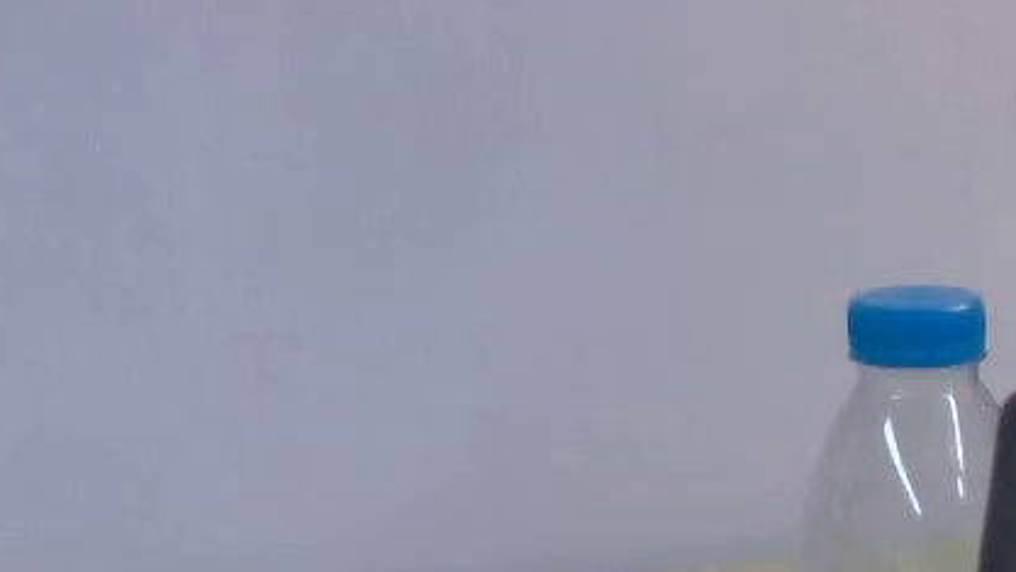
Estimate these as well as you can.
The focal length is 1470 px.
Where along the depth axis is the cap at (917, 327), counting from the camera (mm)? 342 mm
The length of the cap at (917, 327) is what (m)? 0.03 m
